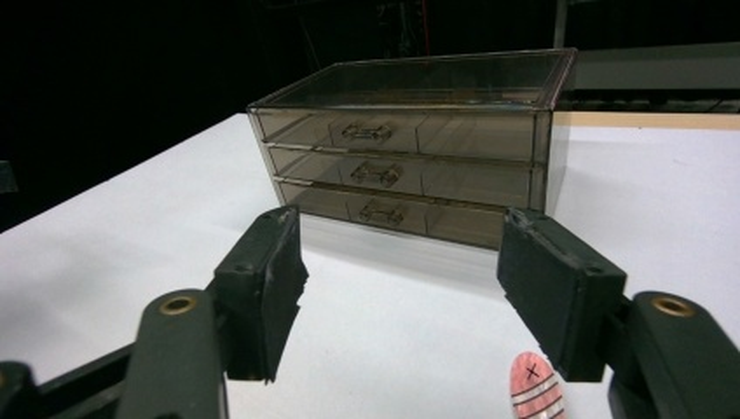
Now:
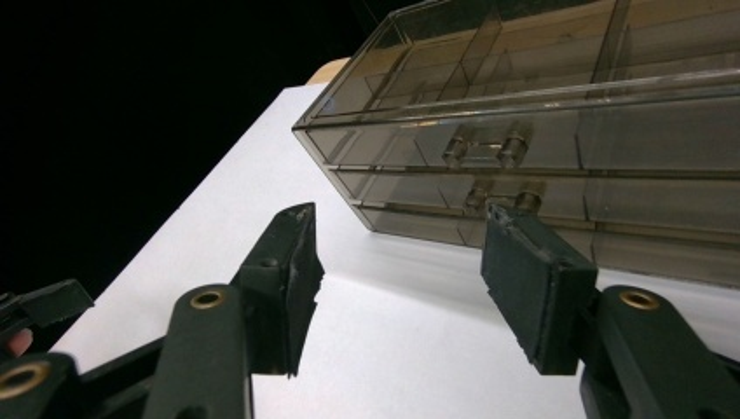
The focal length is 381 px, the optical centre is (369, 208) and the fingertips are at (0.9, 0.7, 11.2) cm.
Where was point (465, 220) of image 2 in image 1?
[352, 196]
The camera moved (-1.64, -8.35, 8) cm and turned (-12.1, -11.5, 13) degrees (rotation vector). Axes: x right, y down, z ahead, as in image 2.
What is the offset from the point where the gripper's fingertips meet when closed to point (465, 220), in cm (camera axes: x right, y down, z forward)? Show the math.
In image 1: (352, 196)
Lens distortion: small
With the camera's turn undone = (352, 196) rotated by (12.1, 11.5, -13) degrees = (417, 109)
Disparity in y = 109 - 220 = -111 px
Pixels from centre = 109 - 208 = -99 px
Depth = (focal length * move down - pixels from centre * move ahead) / disparity = (381 * (-8.35) - (-99) * 8) / (-111) = (-3181.35 - (-792)) / (-111) = -2389.35 / (-111) = 21.5 cm
Right of the camera = (x - centre x) * depth / focal length = (465 - 369) * 21.5 / 381 = 5.4 cm
Down from the camera = (y - centre y) * depth / focal length = (220 - 208) * 21.5 / 381 = 0.7 cm
Offset = (right, down, depth) - fingertips = (5.4, 0.7, 21.5) - (0.9, 0.7, 11.2) = (4.5, 0.0, 10.3) cm
Is that point where the fingertips would close? no
